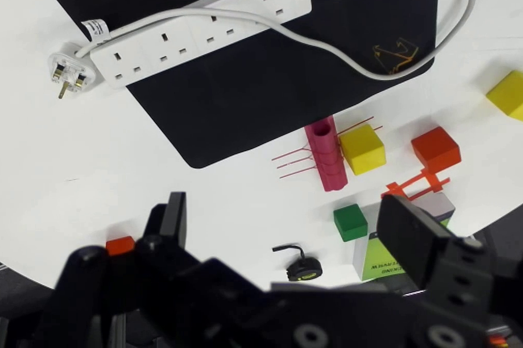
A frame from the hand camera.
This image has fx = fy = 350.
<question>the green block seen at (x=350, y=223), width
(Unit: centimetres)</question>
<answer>5.8 centimetres</answer>
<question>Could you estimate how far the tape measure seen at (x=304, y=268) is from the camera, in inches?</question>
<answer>33.2 inches</answer>
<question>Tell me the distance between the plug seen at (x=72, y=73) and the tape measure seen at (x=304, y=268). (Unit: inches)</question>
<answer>27.1 inches</answer>
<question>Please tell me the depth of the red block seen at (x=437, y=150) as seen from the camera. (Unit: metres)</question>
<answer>0.563 metres</answer>
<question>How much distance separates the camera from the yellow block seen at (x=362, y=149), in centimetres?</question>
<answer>52.5 centimetres</answer>
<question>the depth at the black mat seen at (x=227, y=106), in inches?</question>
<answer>18.7 inches</answer>
